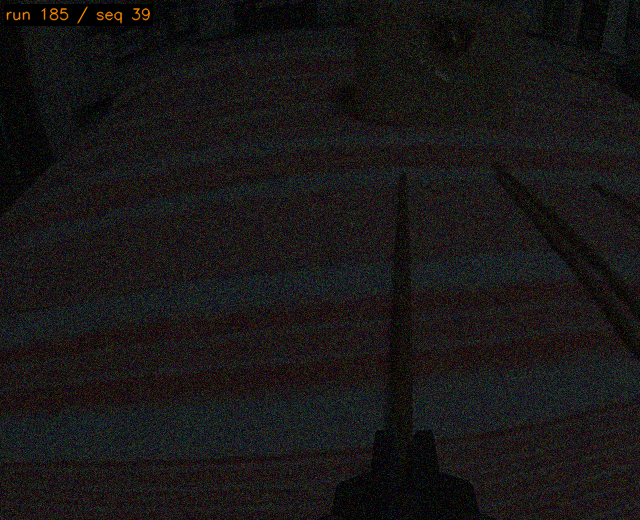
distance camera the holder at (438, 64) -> 352 mm
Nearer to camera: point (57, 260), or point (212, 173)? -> Point (57, 260)
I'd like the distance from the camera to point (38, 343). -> 204 mm
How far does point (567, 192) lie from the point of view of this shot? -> 273 mm
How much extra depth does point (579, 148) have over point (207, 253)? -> 97 mm
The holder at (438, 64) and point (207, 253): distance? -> 269 mm
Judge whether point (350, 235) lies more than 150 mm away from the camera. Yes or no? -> Yes
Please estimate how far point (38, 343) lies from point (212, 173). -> 189 mm
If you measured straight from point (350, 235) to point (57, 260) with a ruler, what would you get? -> 218 mm
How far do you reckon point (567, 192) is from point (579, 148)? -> 113 mm
